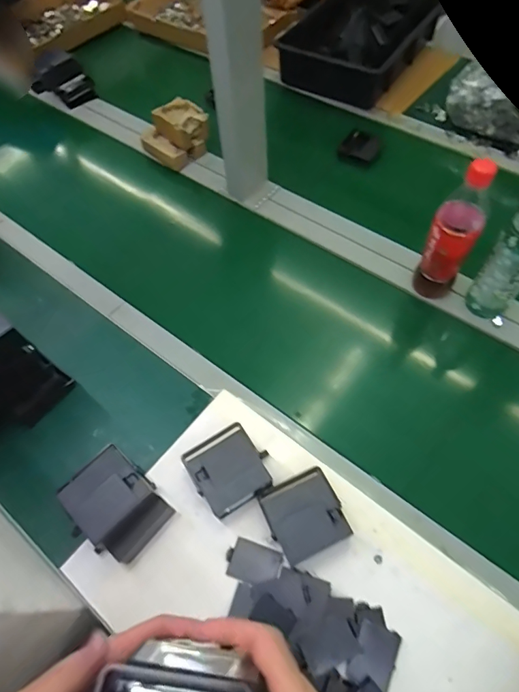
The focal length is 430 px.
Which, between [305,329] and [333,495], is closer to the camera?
[333,495]

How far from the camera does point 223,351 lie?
1.84m

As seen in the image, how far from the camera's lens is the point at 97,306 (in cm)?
77.2

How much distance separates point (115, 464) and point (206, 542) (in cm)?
15.4

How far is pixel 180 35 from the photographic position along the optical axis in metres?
1.18

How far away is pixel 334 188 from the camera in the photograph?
903mm

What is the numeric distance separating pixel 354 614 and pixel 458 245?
1.617ft

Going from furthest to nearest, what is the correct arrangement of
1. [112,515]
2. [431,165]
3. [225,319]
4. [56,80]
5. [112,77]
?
[225,319], [112,77], [56,80], [431,165], [112,515]

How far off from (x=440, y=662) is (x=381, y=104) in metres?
1.03

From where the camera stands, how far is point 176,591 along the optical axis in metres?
0.53

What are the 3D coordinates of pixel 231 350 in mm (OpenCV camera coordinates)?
(-120, 19, 1838)

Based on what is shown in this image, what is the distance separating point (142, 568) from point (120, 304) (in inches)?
16.47

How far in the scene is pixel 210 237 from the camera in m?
1.71

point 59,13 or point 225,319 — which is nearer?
point 59,13

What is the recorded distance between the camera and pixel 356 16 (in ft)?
3.32

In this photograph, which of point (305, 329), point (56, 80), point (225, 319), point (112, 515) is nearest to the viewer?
point (112, 515)

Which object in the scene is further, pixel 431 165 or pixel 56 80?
pixel 56 80

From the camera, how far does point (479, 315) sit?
2.240 ft

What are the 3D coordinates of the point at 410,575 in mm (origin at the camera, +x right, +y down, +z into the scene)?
(181, 274, 517)

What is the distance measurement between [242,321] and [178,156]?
0.94 m

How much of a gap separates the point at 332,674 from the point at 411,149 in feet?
2.95

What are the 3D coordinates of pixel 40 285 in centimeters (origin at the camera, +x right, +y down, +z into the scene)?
(-39.9, -11.1, 78.8)

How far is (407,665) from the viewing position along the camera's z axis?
18.59 inches
